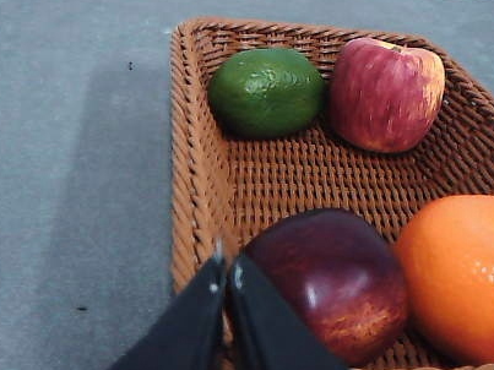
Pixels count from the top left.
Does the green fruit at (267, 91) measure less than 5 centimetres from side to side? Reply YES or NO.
NO
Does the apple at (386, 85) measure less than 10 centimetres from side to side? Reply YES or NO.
YES
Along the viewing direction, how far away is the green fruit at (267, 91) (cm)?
That's 33.9 centimetres.
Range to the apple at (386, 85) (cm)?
Approximately 33.3 centimetres.
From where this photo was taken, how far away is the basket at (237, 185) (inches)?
12.8 inches from the camera.
